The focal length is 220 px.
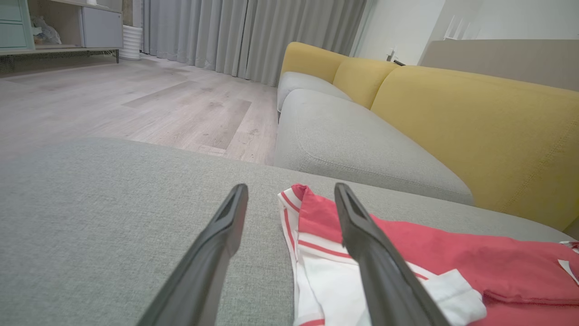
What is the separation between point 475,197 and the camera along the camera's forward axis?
0.68 meters

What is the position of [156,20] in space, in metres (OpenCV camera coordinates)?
(-1.822, -2.085, 2.935)

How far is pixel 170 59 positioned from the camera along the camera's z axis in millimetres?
3167

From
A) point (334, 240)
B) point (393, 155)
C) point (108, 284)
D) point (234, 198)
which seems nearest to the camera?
point (234, 198)

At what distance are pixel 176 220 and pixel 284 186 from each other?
14.5 centimetres

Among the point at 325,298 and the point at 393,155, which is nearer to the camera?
the point at 325,298

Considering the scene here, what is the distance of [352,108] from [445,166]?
0.58 m

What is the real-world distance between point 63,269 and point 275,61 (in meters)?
3.57

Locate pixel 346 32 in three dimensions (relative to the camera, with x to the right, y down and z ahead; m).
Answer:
(0.823, -2.021, 3.140)

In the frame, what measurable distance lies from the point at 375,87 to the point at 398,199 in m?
1.41

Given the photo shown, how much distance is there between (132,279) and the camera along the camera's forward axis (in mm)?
149

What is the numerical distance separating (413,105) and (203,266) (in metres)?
1.27

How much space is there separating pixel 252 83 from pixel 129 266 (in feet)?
10.70

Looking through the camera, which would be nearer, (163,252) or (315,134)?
(163,252)

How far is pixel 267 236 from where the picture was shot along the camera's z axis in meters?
0.21

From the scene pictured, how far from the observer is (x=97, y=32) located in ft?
6.05

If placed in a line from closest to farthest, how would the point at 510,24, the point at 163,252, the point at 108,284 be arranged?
the point at 108,284, the point at 163,252, the point at 510,24

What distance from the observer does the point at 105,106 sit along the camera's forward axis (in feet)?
4.13

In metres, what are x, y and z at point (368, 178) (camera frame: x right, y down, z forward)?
(0.198, 0.015, 0.552)

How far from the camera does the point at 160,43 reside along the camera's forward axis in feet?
10.05

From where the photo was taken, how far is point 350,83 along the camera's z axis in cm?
199.7

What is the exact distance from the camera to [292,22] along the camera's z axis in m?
3.05

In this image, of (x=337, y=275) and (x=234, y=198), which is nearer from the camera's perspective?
(x=234, y=198)
